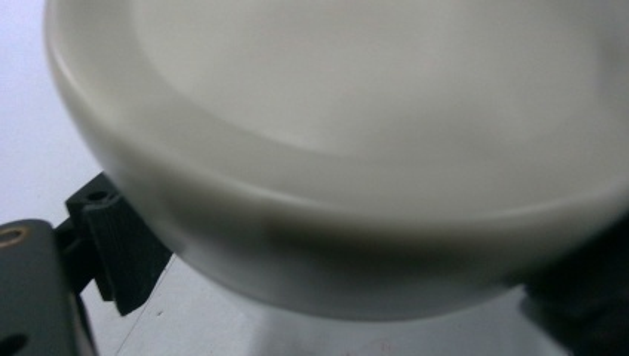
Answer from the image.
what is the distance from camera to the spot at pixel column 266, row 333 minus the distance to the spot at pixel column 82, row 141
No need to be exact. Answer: -5 centimetres
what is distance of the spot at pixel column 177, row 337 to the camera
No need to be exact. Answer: 15 centimetres
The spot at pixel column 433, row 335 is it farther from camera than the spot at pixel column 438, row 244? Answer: yes
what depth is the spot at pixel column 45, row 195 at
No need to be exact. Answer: 19 centimetres
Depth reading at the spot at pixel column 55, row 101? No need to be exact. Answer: 22 centimetres
